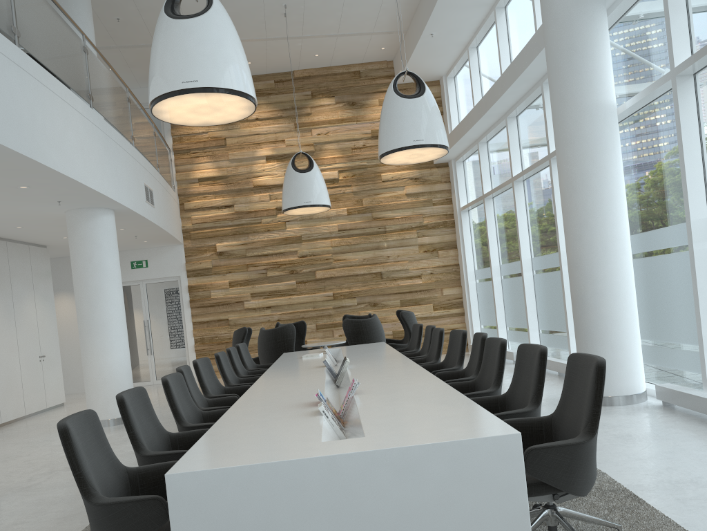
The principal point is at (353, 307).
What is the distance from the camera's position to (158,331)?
14.0 metres

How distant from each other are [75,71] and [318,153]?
6852mm

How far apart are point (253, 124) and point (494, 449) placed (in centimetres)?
1251

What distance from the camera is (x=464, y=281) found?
44.6 feet

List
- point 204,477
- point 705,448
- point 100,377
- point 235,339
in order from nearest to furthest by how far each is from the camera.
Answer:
point 204,477 → point 705,448 → point 100,377 → point 235,339

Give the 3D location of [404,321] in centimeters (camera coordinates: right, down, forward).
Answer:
(89, 24, 1068)

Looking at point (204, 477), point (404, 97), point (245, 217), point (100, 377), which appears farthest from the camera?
point (245, 217)

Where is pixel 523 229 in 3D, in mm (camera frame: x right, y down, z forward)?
(2892, -1337, 10406)

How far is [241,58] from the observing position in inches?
195

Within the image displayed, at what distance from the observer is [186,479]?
2.54m

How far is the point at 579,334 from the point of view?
21.8ft

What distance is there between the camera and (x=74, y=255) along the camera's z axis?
867 cm

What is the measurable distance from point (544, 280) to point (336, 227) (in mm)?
5369

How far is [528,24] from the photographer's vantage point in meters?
9.49

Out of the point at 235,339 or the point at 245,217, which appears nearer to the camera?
the point at 235,339

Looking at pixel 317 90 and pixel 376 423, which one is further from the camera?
pixel 317 90

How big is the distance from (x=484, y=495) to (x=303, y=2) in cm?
1032

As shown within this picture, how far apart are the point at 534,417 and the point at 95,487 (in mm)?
2262

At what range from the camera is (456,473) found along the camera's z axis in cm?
258

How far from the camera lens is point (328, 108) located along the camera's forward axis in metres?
13.8

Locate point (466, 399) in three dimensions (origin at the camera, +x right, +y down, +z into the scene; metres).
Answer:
(0.65, 0.53, 3.53)

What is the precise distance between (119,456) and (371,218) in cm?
862

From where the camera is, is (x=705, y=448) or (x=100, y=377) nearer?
(x=705, y=448)
